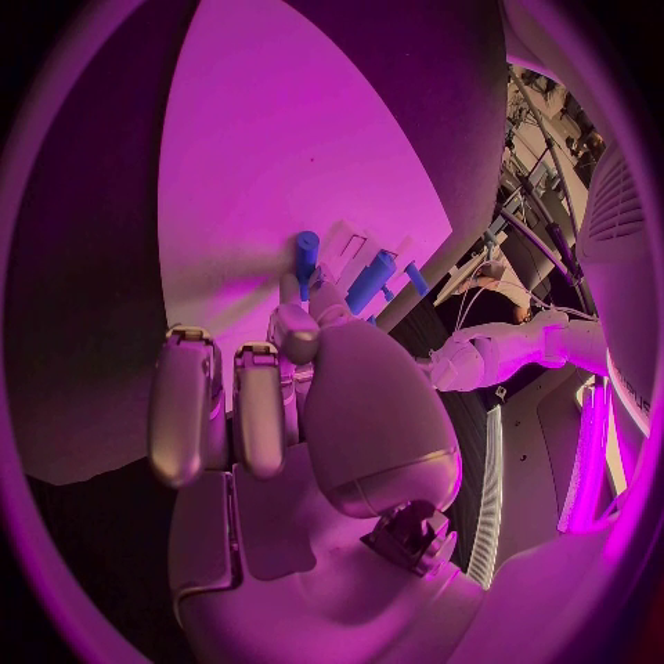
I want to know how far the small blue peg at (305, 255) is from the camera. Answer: Approximately 11.2 cm
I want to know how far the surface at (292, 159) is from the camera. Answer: Approximately 7.4 cm
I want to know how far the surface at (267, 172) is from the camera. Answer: Approximately 7.2 cm
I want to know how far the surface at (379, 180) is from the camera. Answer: Approximately 11.4 cm
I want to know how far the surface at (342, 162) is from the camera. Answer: Approximately 8.9 cm
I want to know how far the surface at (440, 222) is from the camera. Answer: Approximately 22.6 cm
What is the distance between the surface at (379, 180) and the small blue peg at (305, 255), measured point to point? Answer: Approximately 7.0 cm
